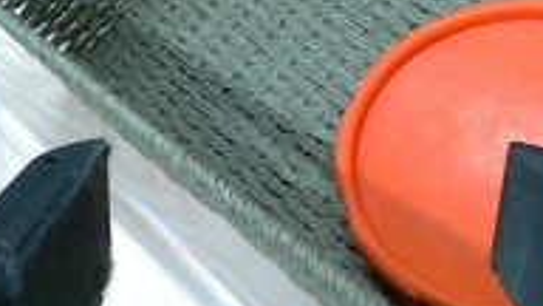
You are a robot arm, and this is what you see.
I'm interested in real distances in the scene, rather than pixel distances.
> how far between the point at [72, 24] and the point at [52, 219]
35.2cm.
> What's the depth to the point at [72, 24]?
39.8cm.
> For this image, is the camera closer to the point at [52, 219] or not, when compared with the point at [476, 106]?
Yes.
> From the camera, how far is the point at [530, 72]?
27.1cm.
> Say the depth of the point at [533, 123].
26.1cm.
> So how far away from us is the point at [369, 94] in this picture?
28.9cm.
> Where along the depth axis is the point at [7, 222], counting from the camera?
7.3cm.
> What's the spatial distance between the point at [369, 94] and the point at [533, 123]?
7.1cm.
